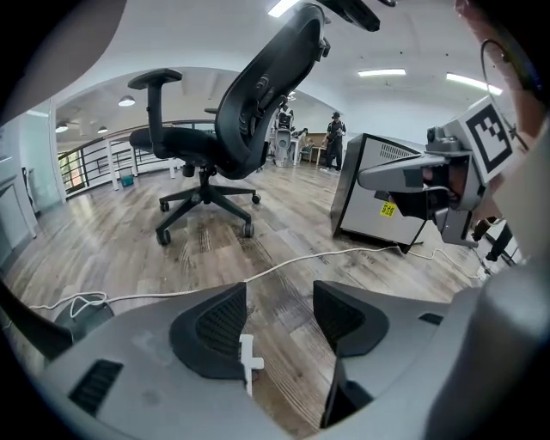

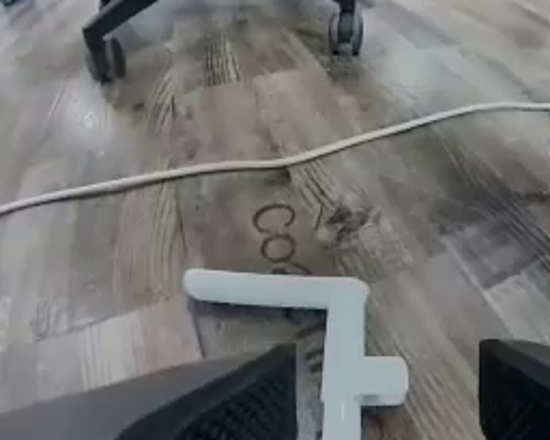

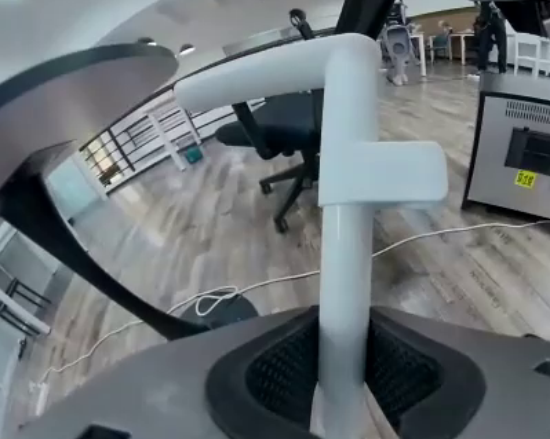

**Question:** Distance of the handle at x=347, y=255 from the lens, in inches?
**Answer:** About 3.3 inches

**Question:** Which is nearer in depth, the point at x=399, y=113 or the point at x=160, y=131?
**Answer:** The point at x=399, y=113

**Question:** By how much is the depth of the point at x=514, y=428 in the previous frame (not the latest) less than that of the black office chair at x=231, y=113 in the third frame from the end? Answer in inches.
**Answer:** 9.7 inches

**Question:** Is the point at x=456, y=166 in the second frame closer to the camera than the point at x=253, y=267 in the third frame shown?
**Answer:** Yes

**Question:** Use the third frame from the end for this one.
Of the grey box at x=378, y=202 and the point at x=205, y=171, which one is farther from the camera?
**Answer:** The point at x=205, y=171

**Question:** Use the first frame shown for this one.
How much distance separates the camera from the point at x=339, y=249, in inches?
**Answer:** About 21.7 inches

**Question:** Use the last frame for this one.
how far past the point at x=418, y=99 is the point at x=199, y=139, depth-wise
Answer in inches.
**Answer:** About 54.1 inches

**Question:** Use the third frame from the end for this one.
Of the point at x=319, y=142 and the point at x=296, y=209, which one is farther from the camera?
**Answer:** The point at x=319, y=142

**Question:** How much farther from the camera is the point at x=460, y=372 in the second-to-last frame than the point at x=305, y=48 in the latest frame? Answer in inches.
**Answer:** 3.4 inches

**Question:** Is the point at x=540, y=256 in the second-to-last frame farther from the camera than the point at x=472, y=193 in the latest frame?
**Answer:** No

